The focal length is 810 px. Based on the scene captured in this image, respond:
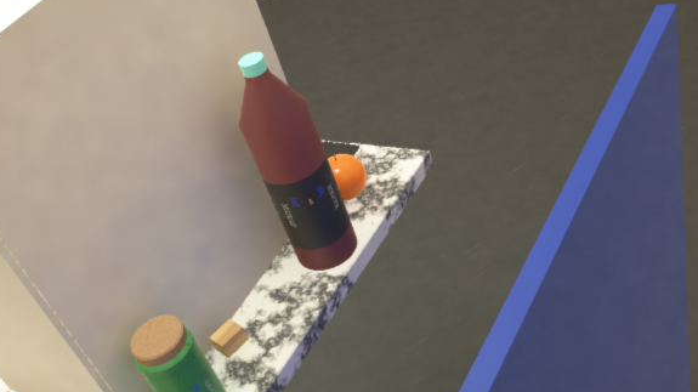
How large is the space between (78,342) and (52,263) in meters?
0.098

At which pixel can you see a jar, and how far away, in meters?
(179, 373), 0.872 meters

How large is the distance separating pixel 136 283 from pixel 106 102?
0.212 metres

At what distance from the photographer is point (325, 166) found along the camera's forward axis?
1.022 m

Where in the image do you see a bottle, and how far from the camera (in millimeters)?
(294, 168), 985 millimeters

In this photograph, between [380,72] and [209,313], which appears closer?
[209,313]

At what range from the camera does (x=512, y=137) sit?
7.961 ft

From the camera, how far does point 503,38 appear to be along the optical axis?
9.413ft

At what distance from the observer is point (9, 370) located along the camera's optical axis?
1019mm

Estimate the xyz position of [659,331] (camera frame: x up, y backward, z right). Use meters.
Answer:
(-0.175, -1.070, 0.397)

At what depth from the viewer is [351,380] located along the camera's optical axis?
1893 millimetres

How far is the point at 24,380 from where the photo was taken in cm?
101.4

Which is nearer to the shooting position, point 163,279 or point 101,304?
point 101,304

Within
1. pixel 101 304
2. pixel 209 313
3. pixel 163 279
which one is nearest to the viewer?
pixel 101 304

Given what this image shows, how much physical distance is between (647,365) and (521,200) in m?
1.192

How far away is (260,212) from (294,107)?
199 millimetres

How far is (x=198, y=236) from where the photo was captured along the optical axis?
39.16 inches

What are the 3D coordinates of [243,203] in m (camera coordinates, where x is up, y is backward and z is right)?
(-0.010, -1.065, -0.141)

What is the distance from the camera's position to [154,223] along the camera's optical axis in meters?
0.926
